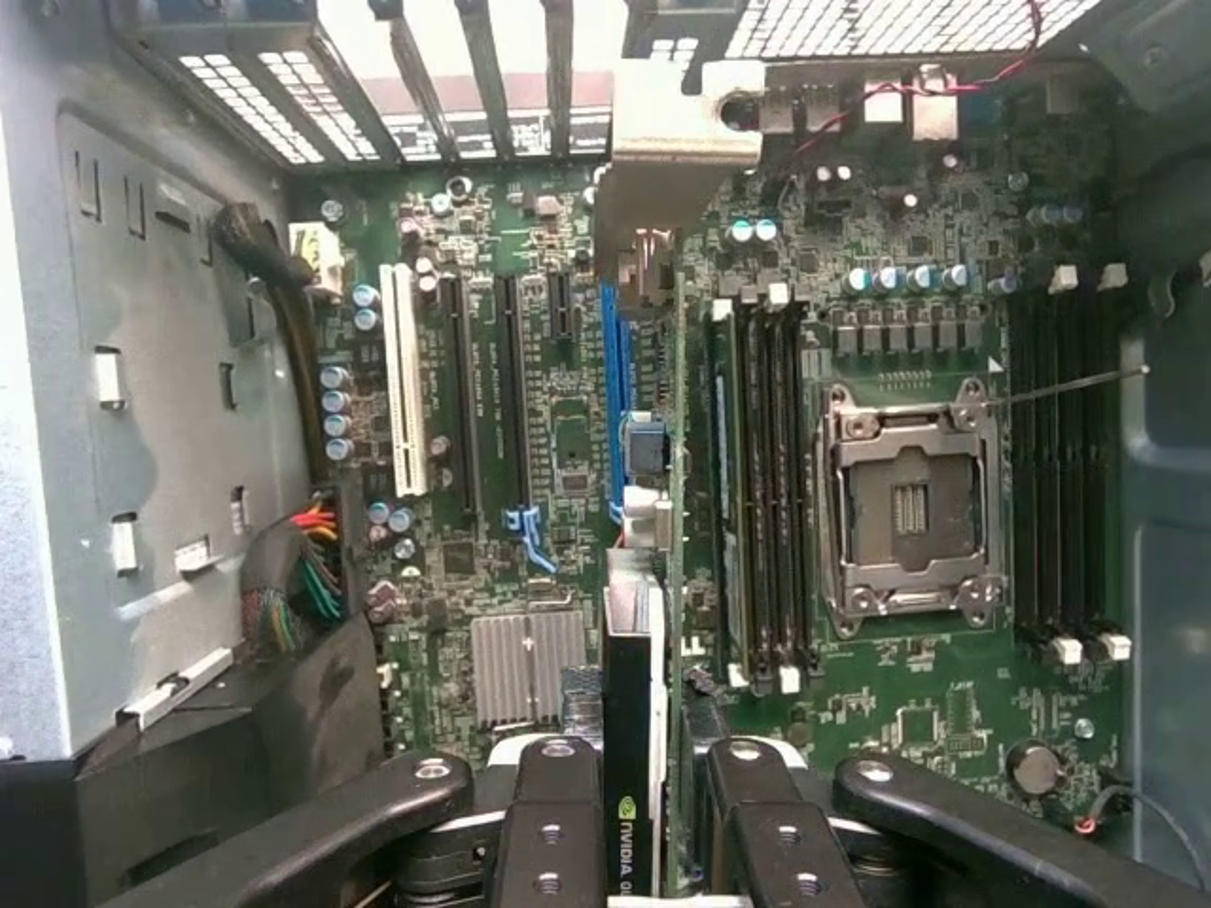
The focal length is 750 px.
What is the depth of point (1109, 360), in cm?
30.0
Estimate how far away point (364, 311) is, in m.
0.279
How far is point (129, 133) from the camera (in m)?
0.181
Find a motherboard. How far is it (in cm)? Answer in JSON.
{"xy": [890, 557], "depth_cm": 30.0}
